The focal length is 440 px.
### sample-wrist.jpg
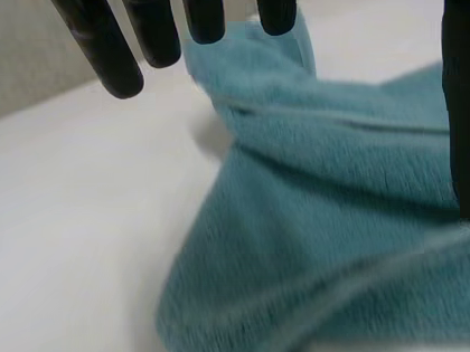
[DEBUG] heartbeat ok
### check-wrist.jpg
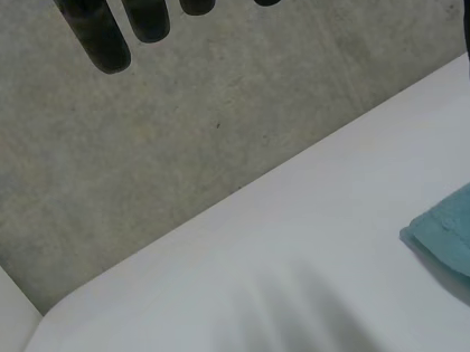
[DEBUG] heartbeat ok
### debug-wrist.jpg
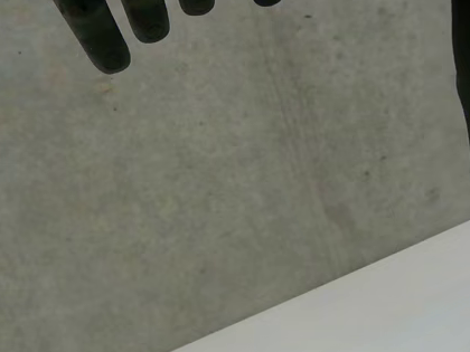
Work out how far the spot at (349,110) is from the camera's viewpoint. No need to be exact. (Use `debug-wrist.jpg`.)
71 cm.

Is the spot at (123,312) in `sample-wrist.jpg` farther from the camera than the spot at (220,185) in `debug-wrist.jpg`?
No.

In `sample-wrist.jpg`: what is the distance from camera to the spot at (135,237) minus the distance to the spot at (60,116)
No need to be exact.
-23 cm.

